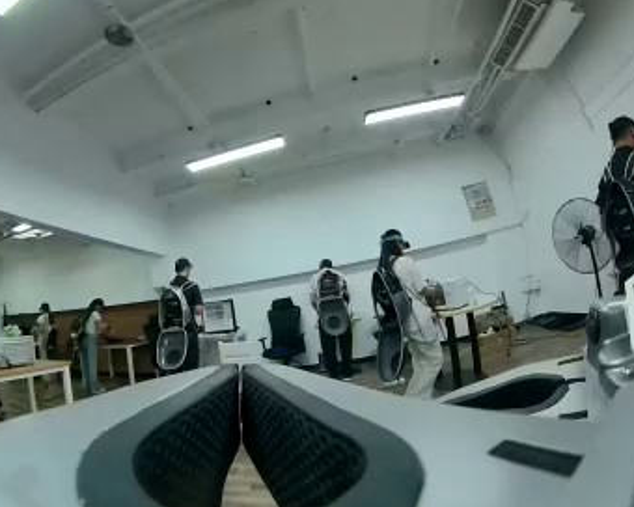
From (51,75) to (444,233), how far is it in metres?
5.06

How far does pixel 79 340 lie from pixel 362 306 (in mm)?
4158

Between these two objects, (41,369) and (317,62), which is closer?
(41,369)

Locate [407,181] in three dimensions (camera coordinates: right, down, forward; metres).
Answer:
(1.375, -1.043, 4.237)

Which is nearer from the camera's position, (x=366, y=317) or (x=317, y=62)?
(x=317, y=62)

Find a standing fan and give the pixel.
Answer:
(584, 243)

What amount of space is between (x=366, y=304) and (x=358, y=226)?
3.647ft

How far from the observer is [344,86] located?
3058mm

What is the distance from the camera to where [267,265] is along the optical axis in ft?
13.59

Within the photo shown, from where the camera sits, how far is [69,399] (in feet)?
5.72

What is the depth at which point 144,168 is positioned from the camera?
3.21 meters

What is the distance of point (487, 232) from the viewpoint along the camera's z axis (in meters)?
4.11

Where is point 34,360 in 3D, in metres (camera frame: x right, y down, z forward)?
(-2.340, 1.035, 1.580)

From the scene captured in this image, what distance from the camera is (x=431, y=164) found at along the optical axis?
13.954 feet

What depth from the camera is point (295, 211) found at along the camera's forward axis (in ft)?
13.83

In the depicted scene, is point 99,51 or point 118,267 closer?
point 99,51

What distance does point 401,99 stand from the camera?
3.29m

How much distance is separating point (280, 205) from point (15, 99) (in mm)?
3626
